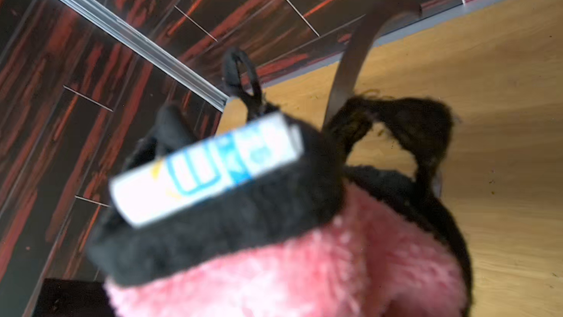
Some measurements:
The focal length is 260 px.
The actual length of the white tag @ (206,167) is close to 3.9 centimetres.
From where the picture was taken, the rag @ (273,310) is about 4.5 centimetres away.
The 3D distance between the white tag @ (206,167) and the rag @ (273,310) comes to 2.7 centimetres.
Edge to edge, the white tag @ (206,167) spans 1.0 centimetres.
